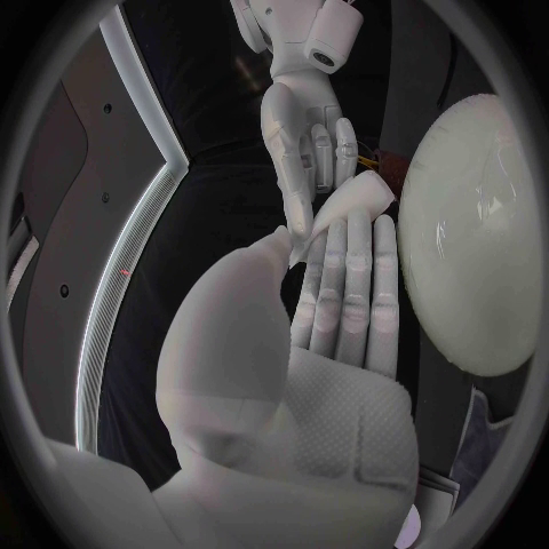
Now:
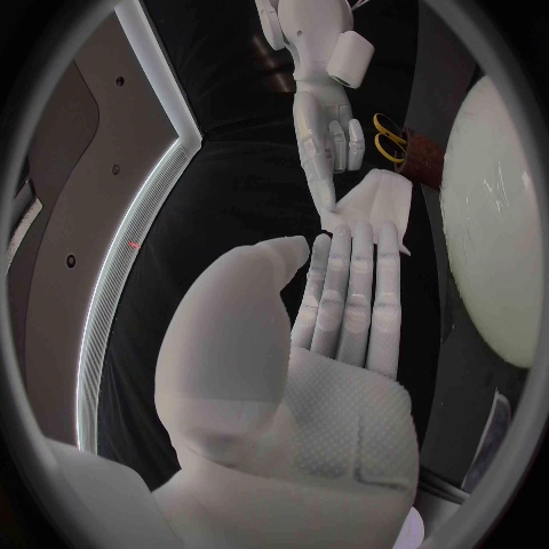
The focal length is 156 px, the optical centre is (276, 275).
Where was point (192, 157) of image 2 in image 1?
[180, 182]
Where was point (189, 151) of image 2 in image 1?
[176, 176]
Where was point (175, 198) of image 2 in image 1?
[164, 224]
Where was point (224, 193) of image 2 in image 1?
[212, 218]
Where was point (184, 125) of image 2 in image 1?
[171, 150]
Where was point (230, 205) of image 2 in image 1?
[218, 229]
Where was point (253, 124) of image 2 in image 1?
[237, 147]
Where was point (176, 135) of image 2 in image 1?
[164, 161]
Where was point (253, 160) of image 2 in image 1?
[238, 184]
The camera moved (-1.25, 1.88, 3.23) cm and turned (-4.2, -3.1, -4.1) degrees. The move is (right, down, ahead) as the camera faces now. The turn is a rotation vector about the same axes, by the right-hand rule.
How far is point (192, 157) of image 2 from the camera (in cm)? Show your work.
Match in image 1: (180, 182)
Lens distortion: too large to triangulate
Depth ≈ 113.7 cm
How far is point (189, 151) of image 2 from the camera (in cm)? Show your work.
Match in image 1: (176, 176)
Lens distortion: too large to triangulate
Depth ≈ 109.7 cm
